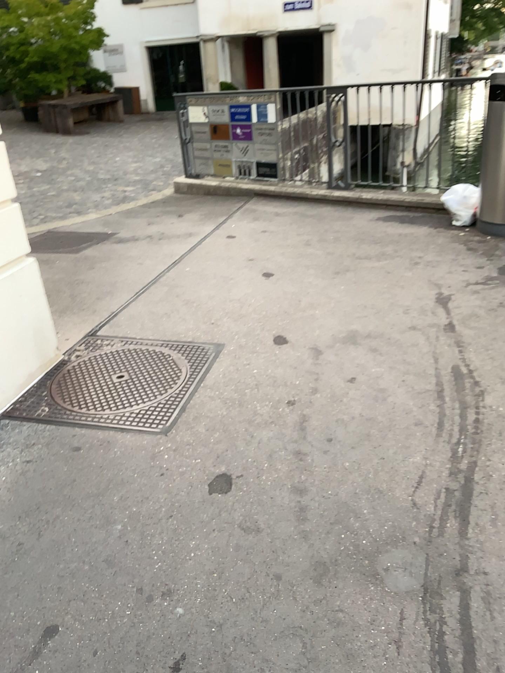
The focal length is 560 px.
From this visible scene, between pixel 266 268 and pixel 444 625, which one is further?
pixel 266 268

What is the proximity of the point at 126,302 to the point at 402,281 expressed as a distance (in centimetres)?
182

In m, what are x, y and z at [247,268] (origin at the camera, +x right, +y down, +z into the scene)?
(-0.05, -0.49, 4.15)

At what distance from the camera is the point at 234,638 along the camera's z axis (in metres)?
1.49

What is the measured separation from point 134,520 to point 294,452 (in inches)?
25.6

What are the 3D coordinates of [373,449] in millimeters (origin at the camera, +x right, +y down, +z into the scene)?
(459, 440, 2160)

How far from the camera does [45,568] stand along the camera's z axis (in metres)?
1.75

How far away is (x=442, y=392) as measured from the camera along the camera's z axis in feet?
8.14

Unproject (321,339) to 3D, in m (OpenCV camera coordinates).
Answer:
(0.36, 0.02, 3.03)

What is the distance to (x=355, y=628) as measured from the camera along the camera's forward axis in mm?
1496

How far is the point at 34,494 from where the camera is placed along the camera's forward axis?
2059 millimetres

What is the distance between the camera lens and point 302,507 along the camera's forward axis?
191cm

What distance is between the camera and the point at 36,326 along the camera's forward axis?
279 cm

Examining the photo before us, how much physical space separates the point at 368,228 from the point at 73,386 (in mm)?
3045

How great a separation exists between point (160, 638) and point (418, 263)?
316 centimetres

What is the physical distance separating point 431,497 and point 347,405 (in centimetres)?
63

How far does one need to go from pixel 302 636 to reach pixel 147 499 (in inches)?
29.5

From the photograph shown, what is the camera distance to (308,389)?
259cm

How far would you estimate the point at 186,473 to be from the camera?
2.11 metres

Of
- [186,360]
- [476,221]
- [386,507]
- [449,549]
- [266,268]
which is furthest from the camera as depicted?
[476,221]

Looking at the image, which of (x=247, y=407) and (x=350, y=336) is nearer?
(x=247, y=407)

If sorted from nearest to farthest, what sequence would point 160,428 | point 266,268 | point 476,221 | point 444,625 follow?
point 444,625
point 160,428
point 266,268
point 476,221

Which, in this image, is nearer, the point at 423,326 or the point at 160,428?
the point at 160,428
